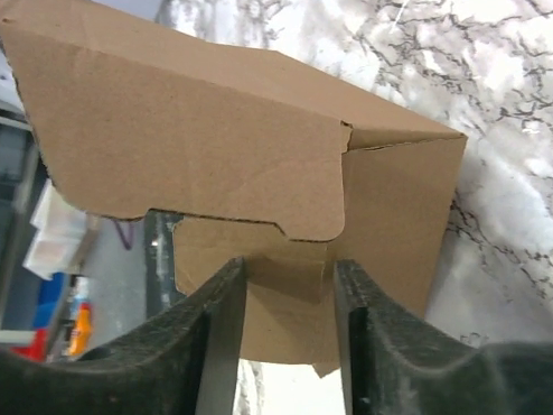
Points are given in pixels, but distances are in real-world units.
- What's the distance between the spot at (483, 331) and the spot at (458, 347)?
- They're about 10.9 cm apart.
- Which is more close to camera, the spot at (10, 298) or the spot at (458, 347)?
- Looks like the spot at (458, 347).
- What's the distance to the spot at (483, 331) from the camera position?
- Roughly 16.6 cm.
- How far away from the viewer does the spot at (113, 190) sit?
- About 8.3 cm.
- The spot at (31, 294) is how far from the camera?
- It's 232.8 cm away.
